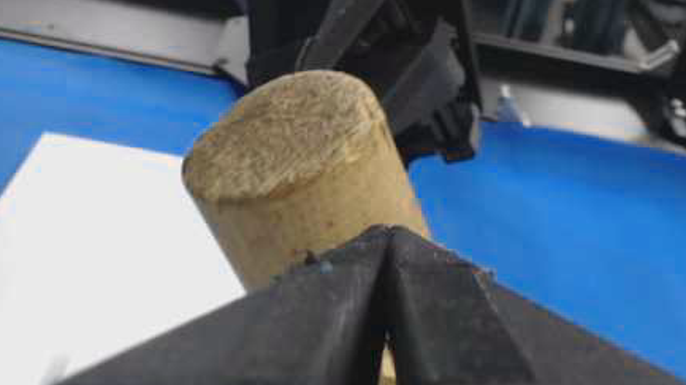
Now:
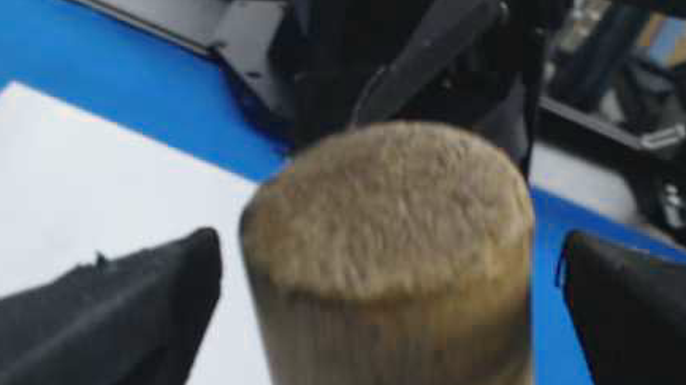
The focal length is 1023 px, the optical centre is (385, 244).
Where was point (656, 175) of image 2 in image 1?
[659, 93]
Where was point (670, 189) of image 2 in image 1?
[676, 103]
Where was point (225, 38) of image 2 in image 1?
[226, 55]
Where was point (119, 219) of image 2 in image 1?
[159, 229]
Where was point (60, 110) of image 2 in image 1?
[90, 148]
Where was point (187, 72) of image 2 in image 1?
[197, 92]
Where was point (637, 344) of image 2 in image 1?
on the gripper
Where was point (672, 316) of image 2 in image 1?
on the gripper
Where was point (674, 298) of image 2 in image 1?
on the gripper
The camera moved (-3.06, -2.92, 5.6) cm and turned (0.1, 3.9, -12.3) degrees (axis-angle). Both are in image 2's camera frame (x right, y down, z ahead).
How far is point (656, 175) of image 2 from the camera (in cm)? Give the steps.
Same point in image 1: (659, 93)
Lens distortion: small
With the camera's turn undone = (659, 93) rotated by (-0.1, -3.9, 12.3) degrees = (611, 151)
Parallax in x = 611 - 656 = -45 px
Pixels from centre = 611 - 385 = 226 px
Depth = (focal length · move right - pixels from centre · move ahead) / parallax = (1023 · (-3.06) - 226 · 5.6) / (-45) = (-3130.38 - 1265.6) / (-45) = -4395.98 / (-45) = 97.7 cm
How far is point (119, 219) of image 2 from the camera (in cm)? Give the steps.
Same point in image 1: (159, 229)
Lens distortion: small
With the camera's turn undone = (159, 229) rotated by (-0.1, -3.9, 12.3) degrees = (94, 174)
Parallax in y = 174 - 219 = -45 px
Pixels from centre = 174 - 244 = -70 px
Depth = (focal length · move down - pixels from centre · move ahead) / parallax = (1023 · (-2.92) - (-70) · 5.6) / (-45) = (-2987.16 - (-392)) / (-45) = -2595.16 / (-45) = 57.7 cm
